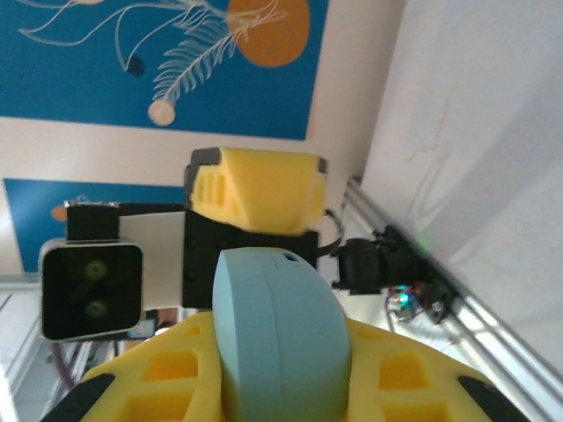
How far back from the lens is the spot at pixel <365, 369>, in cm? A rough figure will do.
~7 cm

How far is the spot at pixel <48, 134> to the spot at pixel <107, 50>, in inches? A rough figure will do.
~8 in

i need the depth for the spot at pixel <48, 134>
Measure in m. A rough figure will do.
~0.66 m

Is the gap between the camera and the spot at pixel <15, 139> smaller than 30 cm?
no

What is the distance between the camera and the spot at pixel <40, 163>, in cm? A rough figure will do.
~68 cm

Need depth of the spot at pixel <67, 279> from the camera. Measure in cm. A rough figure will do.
~14 cm

